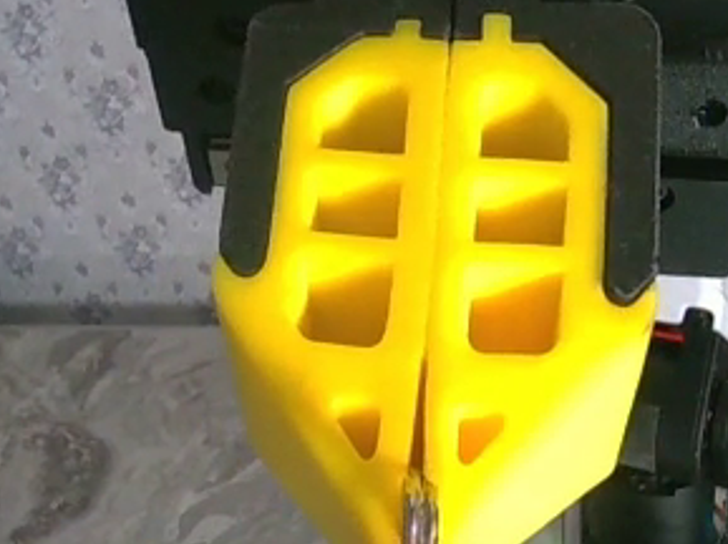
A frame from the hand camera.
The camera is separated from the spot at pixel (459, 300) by 4.3 in.
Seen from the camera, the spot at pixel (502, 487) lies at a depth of 4.0 in.
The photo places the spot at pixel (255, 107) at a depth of 4.8 in.
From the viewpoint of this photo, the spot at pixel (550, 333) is 4.4 in away.
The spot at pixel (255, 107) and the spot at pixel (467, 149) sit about 1.0 in from each other.
